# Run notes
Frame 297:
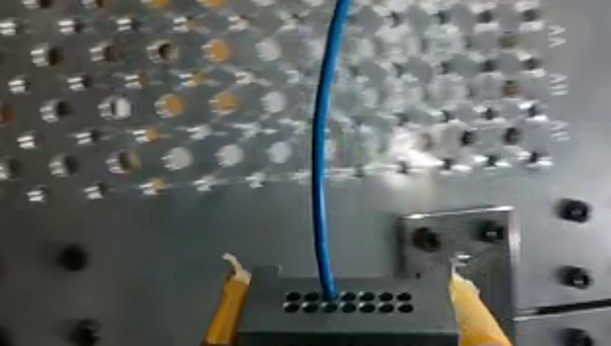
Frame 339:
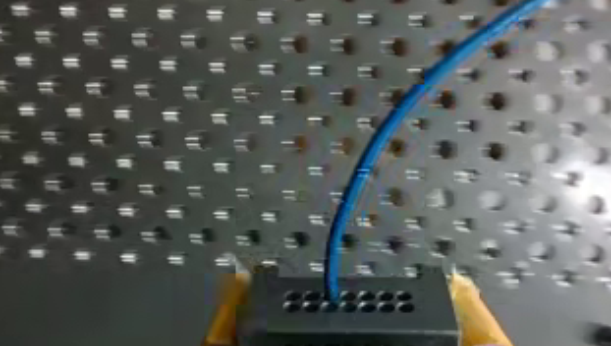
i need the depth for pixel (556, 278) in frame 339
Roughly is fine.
24cm

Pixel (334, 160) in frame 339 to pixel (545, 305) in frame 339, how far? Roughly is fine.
11cm

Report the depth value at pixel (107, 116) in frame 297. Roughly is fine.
23cm

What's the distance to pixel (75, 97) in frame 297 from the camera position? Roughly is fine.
23cm

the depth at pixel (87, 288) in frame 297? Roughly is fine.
23cm

